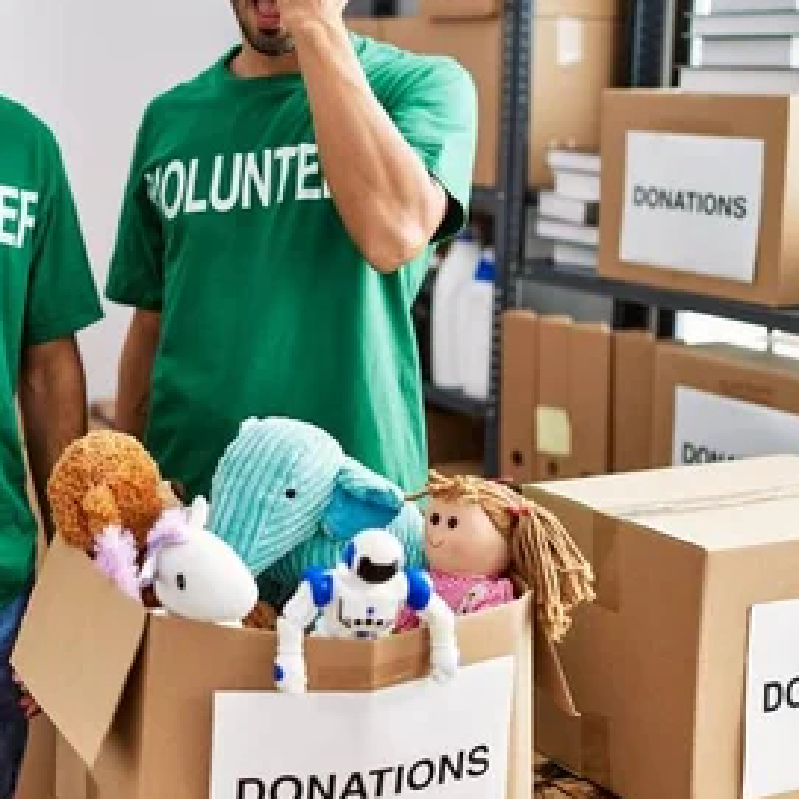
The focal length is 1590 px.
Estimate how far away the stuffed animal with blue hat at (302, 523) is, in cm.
129.7
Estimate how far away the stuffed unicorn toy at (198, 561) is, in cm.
117.3
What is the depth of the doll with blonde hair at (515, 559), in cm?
129.3
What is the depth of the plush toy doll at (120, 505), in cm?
129.6
